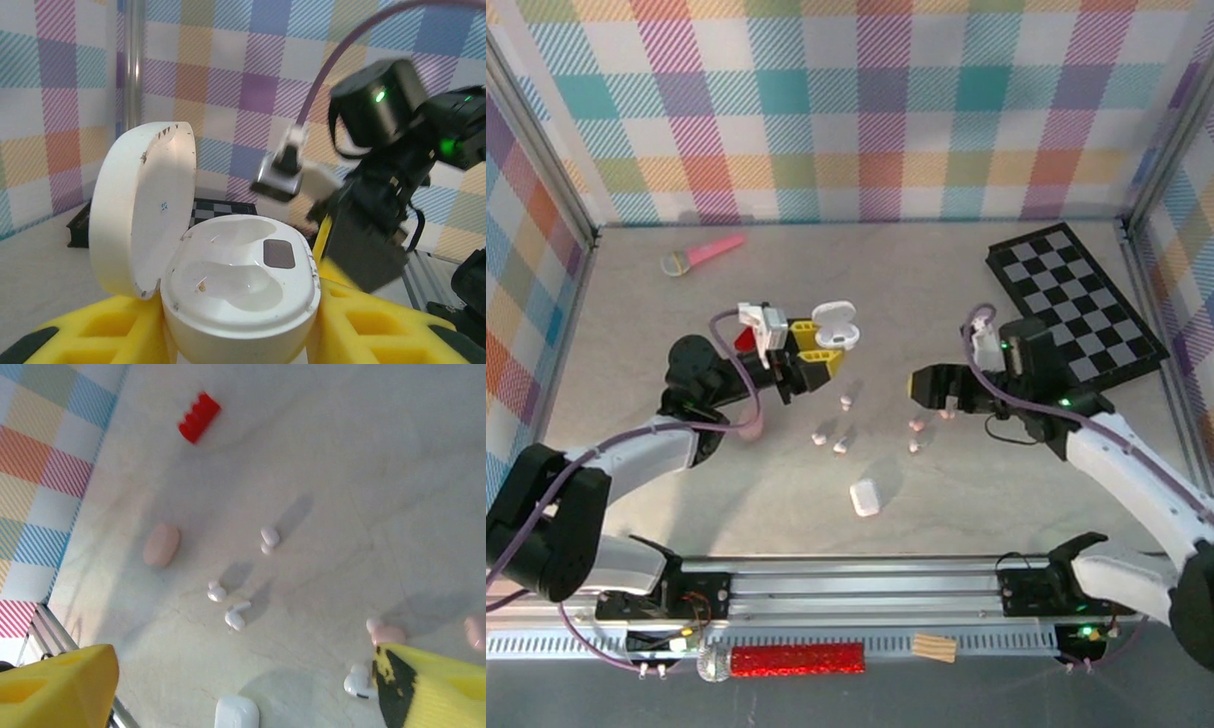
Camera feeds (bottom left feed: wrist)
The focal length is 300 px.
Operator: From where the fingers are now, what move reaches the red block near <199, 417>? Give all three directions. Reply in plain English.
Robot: Approximately 5.8 centimetres to the left, 5.2 centimetres up and 37.1 centimetres forward.
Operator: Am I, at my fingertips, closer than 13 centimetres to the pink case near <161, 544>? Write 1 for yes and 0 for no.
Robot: 0
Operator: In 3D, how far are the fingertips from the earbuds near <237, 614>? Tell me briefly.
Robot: I estimate 21.0 centimetres.
